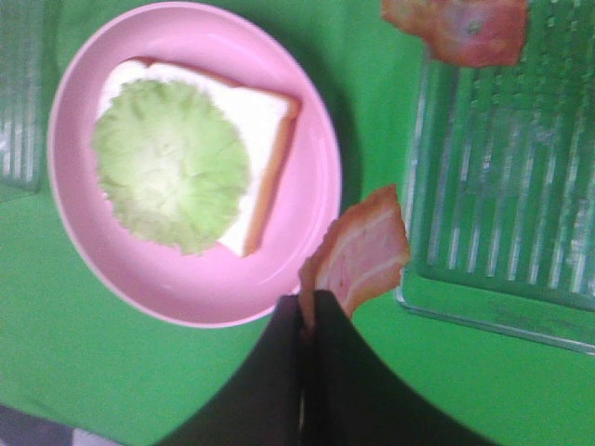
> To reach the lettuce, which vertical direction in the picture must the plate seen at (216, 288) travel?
Up.
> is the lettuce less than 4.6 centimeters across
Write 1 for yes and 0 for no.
0
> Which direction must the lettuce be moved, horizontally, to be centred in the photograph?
Right.
